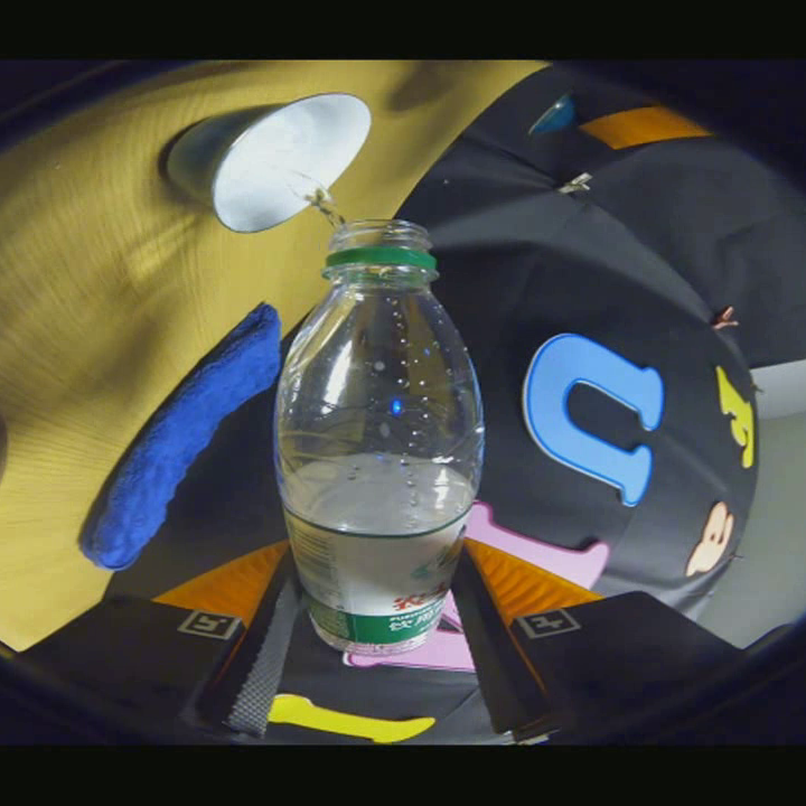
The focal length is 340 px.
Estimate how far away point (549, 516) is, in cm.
43.1
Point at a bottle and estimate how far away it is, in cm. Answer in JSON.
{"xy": [380, 448], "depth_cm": 8.9}
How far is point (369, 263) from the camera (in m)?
0.086
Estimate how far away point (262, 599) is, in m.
0.093
